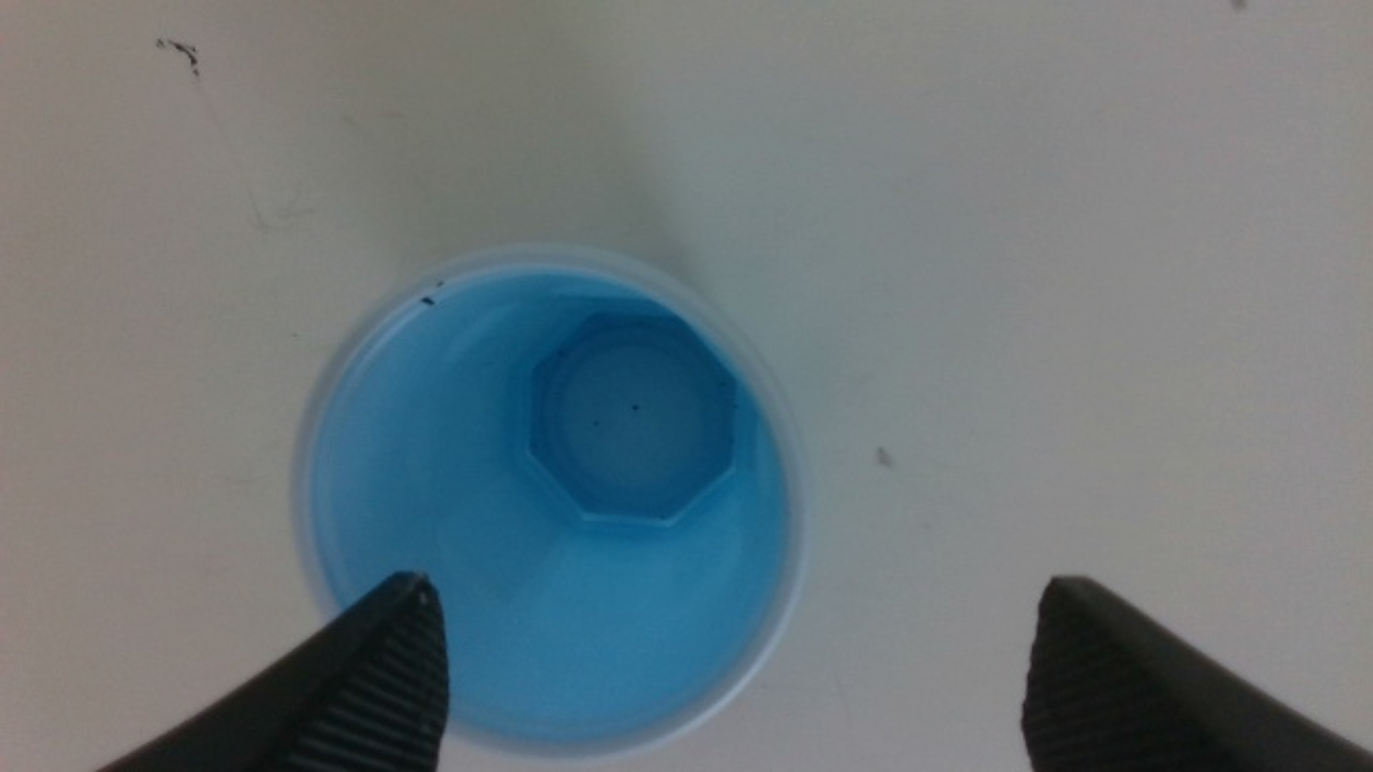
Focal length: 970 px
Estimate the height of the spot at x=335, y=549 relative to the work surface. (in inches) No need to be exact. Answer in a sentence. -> Relative to the work surface, the height of the spot at x=335, y=549 is 3 inches.
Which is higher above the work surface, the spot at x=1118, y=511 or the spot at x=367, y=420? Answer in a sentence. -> The one that's higher is the spot at x=367, y=420.
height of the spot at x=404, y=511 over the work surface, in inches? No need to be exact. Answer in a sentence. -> Relative to the work surface, the height of the spot at x=404, y=511 is 2 inches.
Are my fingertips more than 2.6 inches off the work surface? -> yep
